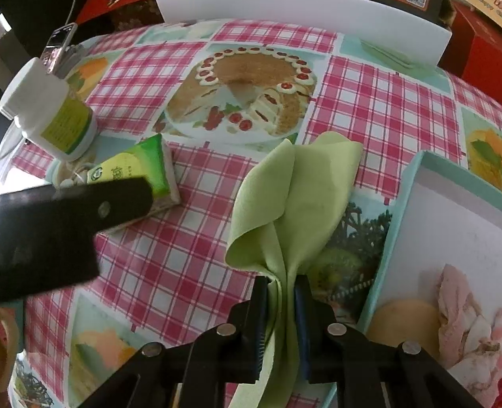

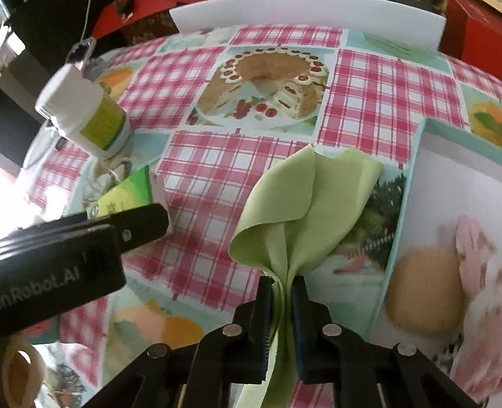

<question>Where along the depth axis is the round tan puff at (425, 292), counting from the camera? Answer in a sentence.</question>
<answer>In camera coordinates, the round tan puff at (425, 292) has a depth of 9.2 centimetres.</answer>
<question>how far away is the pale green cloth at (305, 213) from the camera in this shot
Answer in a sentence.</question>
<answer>Along the camera's viewing axis, the pale green cloth at (305, 213) is 11.6 centimetres out.</answer>
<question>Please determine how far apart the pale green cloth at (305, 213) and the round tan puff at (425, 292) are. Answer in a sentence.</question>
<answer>The estimated distance from the round tan puff at (425, 292) to the pale green cloth at (305, 213) is 7.5 centimetres.</answer>
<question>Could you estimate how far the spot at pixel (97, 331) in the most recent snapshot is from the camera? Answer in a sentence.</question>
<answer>The spot at pixel (97, 331) in the most recent snapshot lies at roughly 15.2 centimetres from the camera.</answer>
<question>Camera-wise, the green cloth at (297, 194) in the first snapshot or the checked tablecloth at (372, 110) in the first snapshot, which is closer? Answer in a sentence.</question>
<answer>Of the checked tablecloth at (372, 110) in the first snapshot and the green cloth at (297, 194) in the first snapshot, the one nearer the lens is the green cloth.</answer>
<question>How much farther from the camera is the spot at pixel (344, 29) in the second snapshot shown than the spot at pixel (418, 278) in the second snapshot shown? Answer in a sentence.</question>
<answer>Taking the spot at pixel (418, 278) in the second snapshot shown as the reference, the spot at pixel (344, 29) in the second snapshot shown is farther away by 10.8 centimetres.</answer>
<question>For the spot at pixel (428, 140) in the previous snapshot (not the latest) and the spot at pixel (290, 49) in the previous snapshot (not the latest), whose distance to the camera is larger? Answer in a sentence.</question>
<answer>Between the spot at pixel (290, 49) in the previous snapshot (not the latest) and the spot at pixel (428, 140) in the previous snapshot (not the latest), the one that lies farther from the camera is the spot at pixel (290, 49) in the previous snapshot (not the latest).</answer>
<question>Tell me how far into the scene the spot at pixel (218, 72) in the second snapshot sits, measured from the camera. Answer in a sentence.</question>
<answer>The spot at pixel (218, 72) in the second snapshot has a depth from the camera of 21.9 centimetres.</answer>
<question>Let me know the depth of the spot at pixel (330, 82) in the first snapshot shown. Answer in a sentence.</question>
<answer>The spot at pixel (330, 82) in the first snapshot shown sits 16.7 centimetres from the camera.</answer>
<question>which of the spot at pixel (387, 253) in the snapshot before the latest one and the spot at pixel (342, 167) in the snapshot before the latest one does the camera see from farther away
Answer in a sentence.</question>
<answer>Between the spot at pixel (387, 253) in the snapshot before the latest one and the spot at pixel (342, 167) in the snapshot before the latest one, the one lying at greater depth is the spot at pixel (342, 167) in the snapshot before the latest one.</answer>
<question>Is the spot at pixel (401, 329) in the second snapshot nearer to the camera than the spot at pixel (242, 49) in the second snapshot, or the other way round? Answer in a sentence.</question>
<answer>Of the spot at pixel (242, 49) in the second snapshot and the spot at pixel (401, 329) in the second snapshot, the one in front from the camera's view is the spot at pixel (401, 329) in the second snapshot.</answer>
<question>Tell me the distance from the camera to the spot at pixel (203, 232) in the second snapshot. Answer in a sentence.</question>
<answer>The camera sees the spot at pixel (203, 232) in the second snapshot at a depth of 15.8 centimetres.</answer>
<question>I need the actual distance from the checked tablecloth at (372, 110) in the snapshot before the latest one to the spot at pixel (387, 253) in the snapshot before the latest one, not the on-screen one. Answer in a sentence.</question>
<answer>The checked tablecloth at (372, 110) in the snapshot before the latest one and the spot at pixel (387, 253) in the snapshot before the latest one sit about 11.2 centimetres from each other.</answer>
